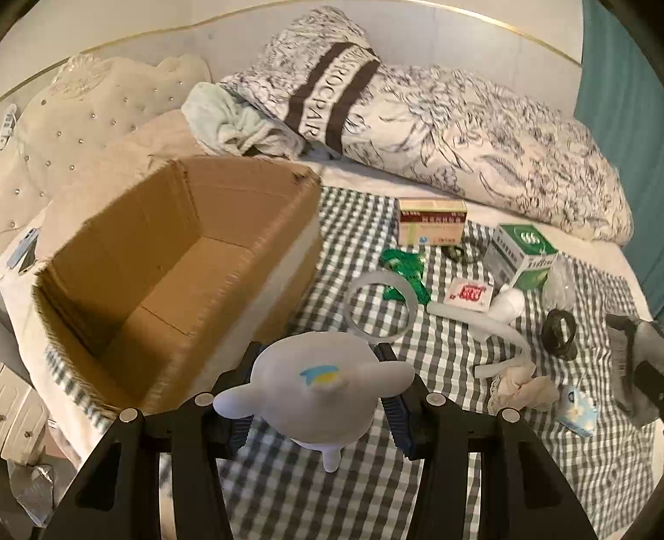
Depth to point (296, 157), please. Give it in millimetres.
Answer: 631
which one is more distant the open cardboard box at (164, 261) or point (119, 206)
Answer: open cardboard box at (164, 261)
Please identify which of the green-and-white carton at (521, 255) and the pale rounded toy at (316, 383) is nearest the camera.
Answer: pale rounded toy
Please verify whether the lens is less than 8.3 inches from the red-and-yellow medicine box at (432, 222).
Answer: no
